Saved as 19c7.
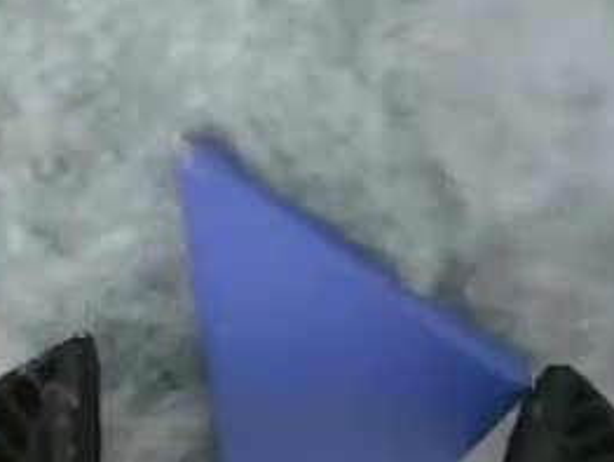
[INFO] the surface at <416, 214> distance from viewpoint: 12 cm
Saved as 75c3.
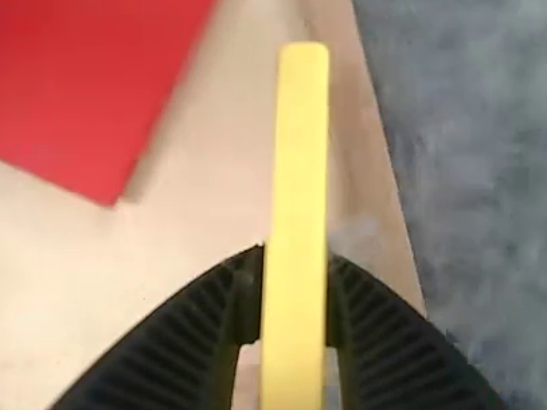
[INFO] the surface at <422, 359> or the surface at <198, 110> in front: the surface at <422, 359>
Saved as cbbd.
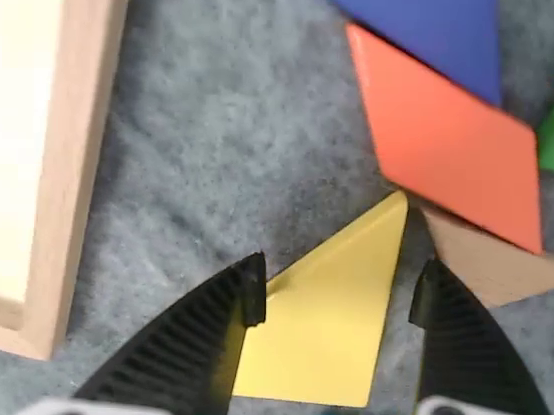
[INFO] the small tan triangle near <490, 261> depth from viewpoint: 11 cm
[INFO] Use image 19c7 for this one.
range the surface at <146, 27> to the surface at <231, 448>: 5 cm
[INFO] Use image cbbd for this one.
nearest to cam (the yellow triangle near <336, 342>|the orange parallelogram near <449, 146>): the orange parallelogram
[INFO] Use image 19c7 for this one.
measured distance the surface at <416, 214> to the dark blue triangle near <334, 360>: 2 cm
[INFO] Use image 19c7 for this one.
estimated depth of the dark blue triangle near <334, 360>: 12 cm
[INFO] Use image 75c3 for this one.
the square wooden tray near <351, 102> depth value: 13 cm
